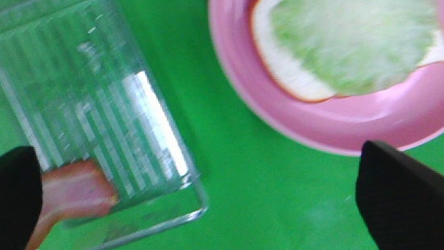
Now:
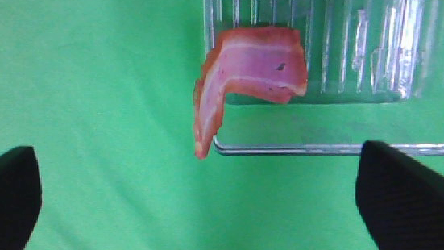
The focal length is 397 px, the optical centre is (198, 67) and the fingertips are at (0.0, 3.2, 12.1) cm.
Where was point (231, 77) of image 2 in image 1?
[57, 208]
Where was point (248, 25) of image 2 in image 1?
[55, 168]
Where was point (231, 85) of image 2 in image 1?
[59, 215]
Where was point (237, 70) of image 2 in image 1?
[60, 202]
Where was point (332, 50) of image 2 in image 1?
[123, 164]
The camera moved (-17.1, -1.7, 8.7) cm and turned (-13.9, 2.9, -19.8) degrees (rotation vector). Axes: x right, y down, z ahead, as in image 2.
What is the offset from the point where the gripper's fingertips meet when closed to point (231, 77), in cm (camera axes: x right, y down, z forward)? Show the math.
In image 1: (57, 208)
Lens distortion: small
With the camera's turn undone = (57, 208) rotated by (13.9, -2.9, 19.8) degrees = (18, 53)
Disparity in x = 18 − 231 = -213 px
Pixels from centre = 18 − 198 = -180 px
Depth = (focal length × move right − pixels from centre × move ahead) / disparity = (397 × (-17.1) − (-180) × 8.7) / (-213) = (-6788.7 − (-1566)) / (-213) = -5222.7 / (-213) = 24.5 cm
Right of the camera = (x − centre x) × depth / focal length = (231 − 198) × 24.5 / 397 = 2.0 cm
Down from the camera = (y − centre y) × depth / focal length = (77 − 67) × 24.5 / 397 = 0.6 cm
From the fingertips = (right, down, depth) − fingertips = (2.0, 0.6, 24.5) − (0.0, 3.2, 12.1) = (2.0, -2.6, 12.4) cm
Would closing now pinch that exact spot? no
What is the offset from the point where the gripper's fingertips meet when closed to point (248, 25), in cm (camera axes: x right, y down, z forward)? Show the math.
In image 1: (55, 168)
Lens distortion: small
With the camera's turn undone = (55, 168) rotated by (13.9, -2.9, 19.8) degrees = (25, 15)
Disparity in x = 25 − 248 = -223 px
Pixels from centre = 25 − 198 = -173 px
Depth = (focal length × move right − pixels from centre × move ahead) / disparity = (397 × (-17.1) − (-173) × 8.7) / (-223) = (-6788.7 − (-1505.1)) / (-223) = -5283.6 / (-223) = 23.7 cm
Right of the camera = (x − centre x) × depth / focal length = (248 − 198) × 23.7 / 397 = 3.0 cm
Down from the camera = (y − centre y) × depth / focal length = (25 − 67) × 23.7 / 397 = -2.5 cm
From the fingertips = (right, down, depth) − fingertips = (3.0, -2.5, 23.7) − (0.0, 3.2, 12.1) = (3.0, -5.7, 11.6) cm
Would closing now pinch that exact spot? no
